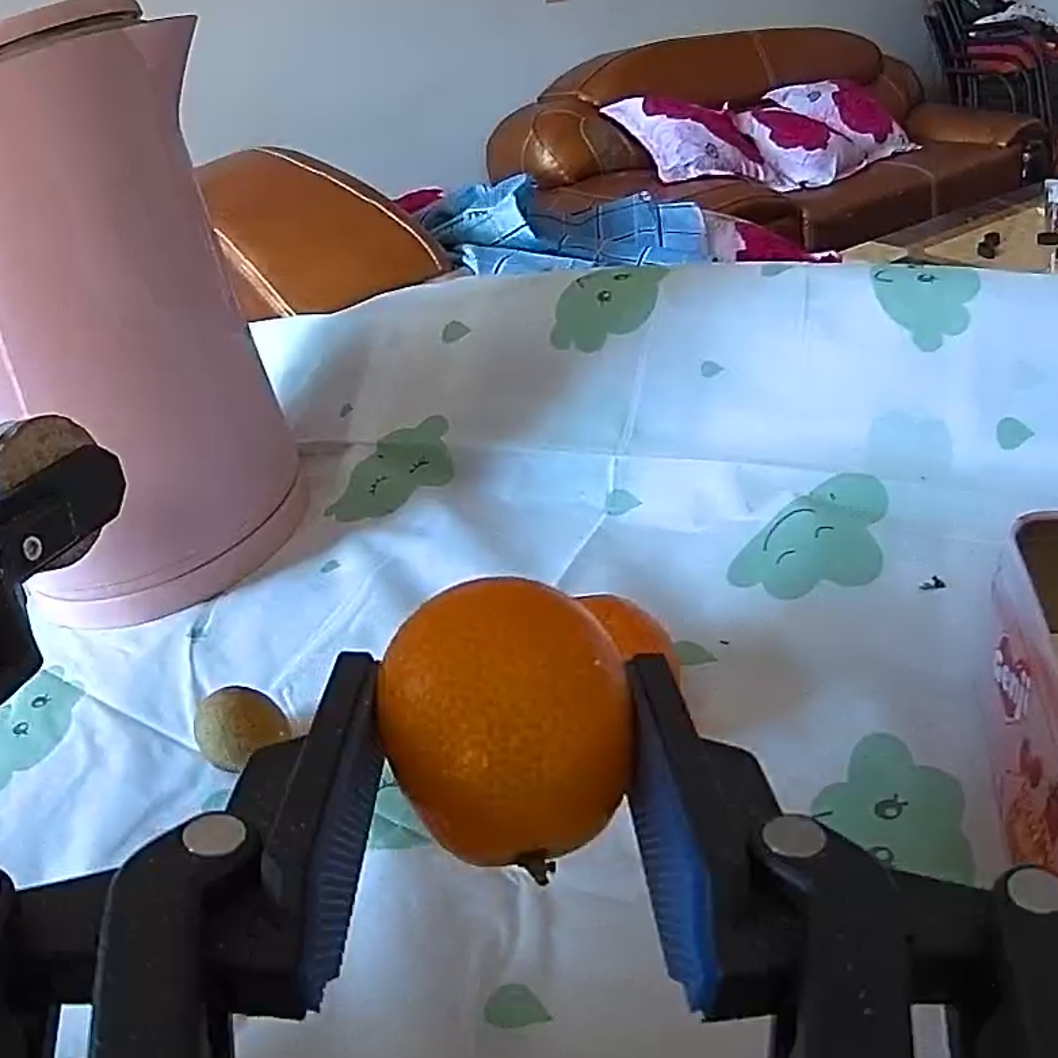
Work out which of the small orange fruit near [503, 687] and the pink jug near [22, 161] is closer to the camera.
The small orange fruit
